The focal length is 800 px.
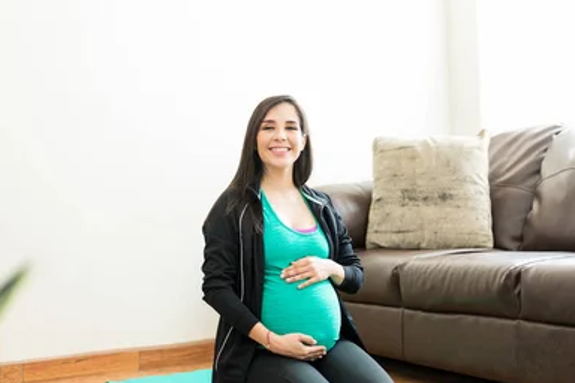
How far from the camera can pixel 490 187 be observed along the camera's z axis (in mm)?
3208

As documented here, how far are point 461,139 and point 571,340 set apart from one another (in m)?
1.24

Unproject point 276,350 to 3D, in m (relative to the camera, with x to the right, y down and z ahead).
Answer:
(-0.03, 0.39, 1.96)

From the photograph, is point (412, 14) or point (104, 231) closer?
point (104, 231)

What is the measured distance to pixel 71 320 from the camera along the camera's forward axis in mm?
3129

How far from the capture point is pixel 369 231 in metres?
3.11

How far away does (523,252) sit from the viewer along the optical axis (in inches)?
108

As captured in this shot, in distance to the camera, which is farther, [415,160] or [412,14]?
[412,14]

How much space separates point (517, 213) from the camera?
3035 mm

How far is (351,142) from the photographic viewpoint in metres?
3.87

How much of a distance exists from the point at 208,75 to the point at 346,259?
59.9 inches

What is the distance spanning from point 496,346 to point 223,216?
89cm

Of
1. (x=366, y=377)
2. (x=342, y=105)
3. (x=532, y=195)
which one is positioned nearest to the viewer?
(x=366, y=377)

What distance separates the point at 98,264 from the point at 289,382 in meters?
1.49

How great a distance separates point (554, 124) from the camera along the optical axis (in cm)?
321

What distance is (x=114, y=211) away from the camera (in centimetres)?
323

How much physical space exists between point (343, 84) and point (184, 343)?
145 centimetres

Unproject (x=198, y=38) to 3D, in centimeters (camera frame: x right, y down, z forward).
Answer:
(-39, -66, 347)

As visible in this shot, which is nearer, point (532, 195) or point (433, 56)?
point (532, 195)

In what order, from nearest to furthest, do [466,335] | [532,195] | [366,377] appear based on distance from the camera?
[366,377], [466,335], [532,195]

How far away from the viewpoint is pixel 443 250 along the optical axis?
285 centimetres

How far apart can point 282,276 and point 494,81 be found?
7.77ft

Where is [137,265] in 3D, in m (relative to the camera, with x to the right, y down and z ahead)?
(-0.62, 0.30, 3.27)
